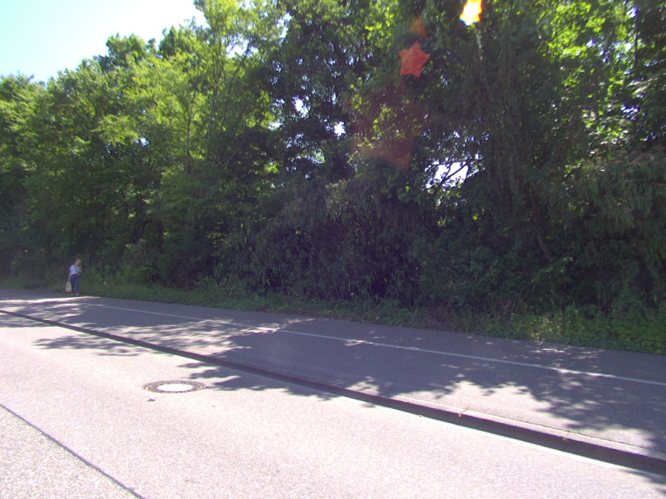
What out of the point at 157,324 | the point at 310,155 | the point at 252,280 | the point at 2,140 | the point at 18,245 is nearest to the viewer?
the point at 157,324

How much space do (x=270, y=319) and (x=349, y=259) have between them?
277 cm

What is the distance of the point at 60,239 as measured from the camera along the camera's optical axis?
24728 millimetres

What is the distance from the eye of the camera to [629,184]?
7.69m

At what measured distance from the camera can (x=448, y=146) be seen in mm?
12136

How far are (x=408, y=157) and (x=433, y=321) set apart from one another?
13.4 feet

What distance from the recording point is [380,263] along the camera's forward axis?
46.1 feet

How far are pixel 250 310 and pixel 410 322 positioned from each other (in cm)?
520

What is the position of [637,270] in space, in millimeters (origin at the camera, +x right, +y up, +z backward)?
(5823, -394, -9034)

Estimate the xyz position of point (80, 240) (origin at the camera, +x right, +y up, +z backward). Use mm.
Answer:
(-13640, 487, -25002)

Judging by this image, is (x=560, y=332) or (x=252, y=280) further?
(x=252, y=280)

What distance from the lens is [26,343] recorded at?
8961 mm

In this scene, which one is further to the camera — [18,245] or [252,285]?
[18,245]

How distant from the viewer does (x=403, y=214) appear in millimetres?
11902

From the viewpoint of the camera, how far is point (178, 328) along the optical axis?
11056 millimetres

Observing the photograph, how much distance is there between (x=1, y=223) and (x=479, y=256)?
37459 millimetres

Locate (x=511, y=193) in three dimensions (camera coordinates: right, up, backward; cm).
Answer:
(413, 126, -1083)

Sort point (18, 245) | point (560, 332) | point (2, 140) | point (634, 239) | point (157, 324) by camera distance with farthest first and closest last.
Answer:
point (18, 245)
point (2, 140)
point (157, 324)
point (634, 239)
point (560, 332)

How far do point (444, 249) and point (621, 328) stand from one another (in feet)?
12.8

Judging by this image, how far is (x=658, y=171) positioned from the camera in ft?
24.0

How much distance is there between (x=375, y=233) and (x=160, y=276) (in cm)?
1286

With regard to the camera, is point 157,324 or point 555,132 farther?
point 157,324

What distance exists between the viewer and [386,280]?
14.9 m
